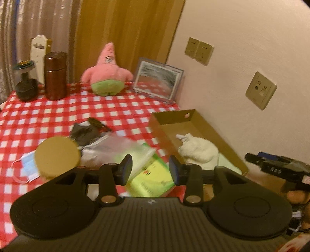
- From where this photo was taken, how far away is the round-lidded jar at (57, 155)? (in cm) Tell me briefly.
- I'd say 21.3 cm.
- How long would a straight line from the checked tablecloth at (120, 112) to the pink star plush toy at (106, 73) be? (in cm) Tell me briefly.
- It comes to 17.4 cm.
- The point at (49, 118) — depth? (in cm) Tell me briefly.
- It's roughly 43.8 cm from the lens.
- Range to the checked tablecloth at (120, 112)? (in cm) Tell me briefly.
- I'd estimate 56.0 cm.
- Let me know the depth of the yellow-green packet at (153, 180). (in cm) Tell me briefly.
- It's roughly 27.7 cm from the lens.
- How far back from the lens is the pink star plush toy at (106, 73)? (in cm) Tell me briefly.
- About 55.5 cm.
- Report the depth value at the point at (65, 77). (in cm) Tell me briefly.
- It's about 51.5 cm away.
- Checking: how far is the point at (222, 145) from my camera right now? (in cm) Tell me briefly.
- Its depth is about 47.7 cm.
